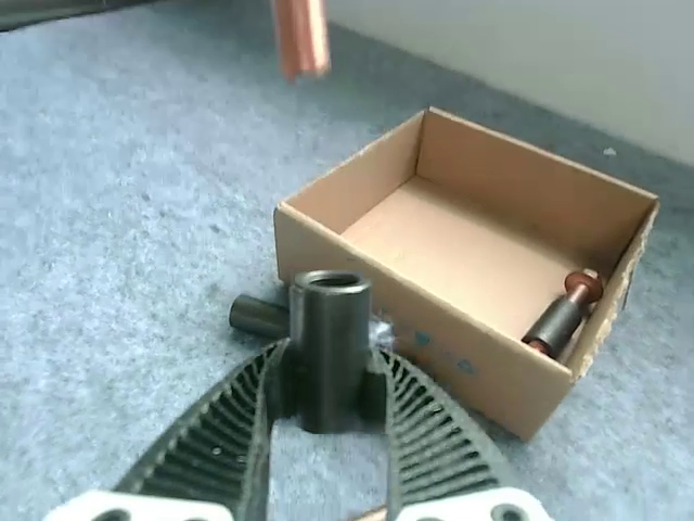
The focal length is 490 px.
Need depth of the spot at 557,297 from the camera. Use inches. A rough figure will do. 11 in.
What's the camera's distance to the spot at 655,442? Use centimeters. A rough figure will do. 22 cm.
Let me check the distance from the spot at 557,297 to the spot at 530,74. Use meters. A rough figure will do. 0.27 m.
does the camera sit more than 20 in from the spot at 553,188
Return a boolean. False
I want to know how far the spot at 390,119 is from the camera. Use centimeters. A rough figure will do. 42 cm.
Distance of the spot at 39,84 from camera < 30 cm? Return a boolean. False
